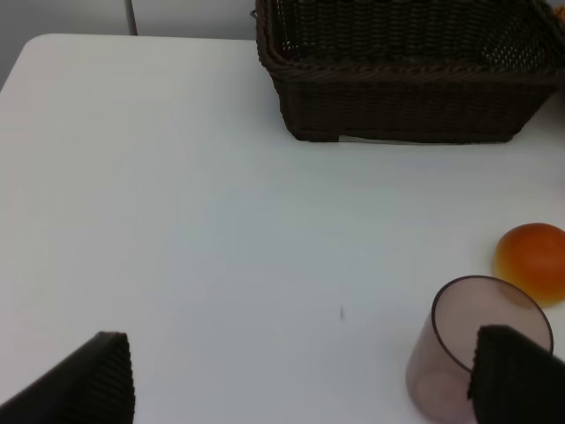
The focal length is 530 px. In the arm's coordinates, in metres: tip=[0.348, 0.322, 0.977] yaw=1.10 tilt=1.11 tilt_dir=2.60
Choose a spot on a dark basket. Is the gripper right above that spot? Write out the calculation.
Dark basket: at (426, 71)
Going straight down, the gripper lands: below the image
Gap right in the image ~ 0.142 m
Gap up in the image ~ 0.340 m
Image right, in the arm's axes = (cos(yaw), sin(yaw)) = (cos(1.10), sin(1.10)) = (0.454, 0.891)
Image up, in the arm's axes = (-sin(yaw), cos(yaw)) = (-0.891, 0.454)
Move = gap right * image right + gap up * image up = 0.142 * (0.454, 0.891) + 0.340 * (-0.891, 0.454) = (-0.238, 0.281) m
New position = tip + move = (0.348, 0.322) + (-0.238, 0.281) = (0.110, 0.603) m
Distance to move = sqrt((-0.238)**2 + 0.281**2) = 0.368 m
Lined up (within 0.02 m)? 0.368 >= 0.02, so no
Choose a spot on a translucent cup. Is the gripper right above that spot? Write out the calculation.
Translucent cup: at (471, 302)
Going straight down, the gripper lands: below the image
Gap right in the image ~ 0.135 m
Gap up in the image ~ 0.117 m
Image right, in the arm's axes = (cos(yaw), sin(yaw)) = (cos(1.10), sin(1.10)) = (0.454, 0.891)
Image up, in the arm's axes = (-sin(yaw), cos(yaw)) = (-0.891, 0.454)
Move = gap right * image right + gap up * image up = 0.135 * (0.454, 0.891) + 0.117 * (-0.891, 0.454) = (-0.043, 0.173) m
New position = tip + move = (0.348, 0.322) + (-0.043, 0.173) = (0.305, 0.495) m
Distance to move = sqrt((-0.043)**2 + 0.173**2) = 0.178 m
Lined up (within 0.02 m)? 0.178 >= 0.02, so no
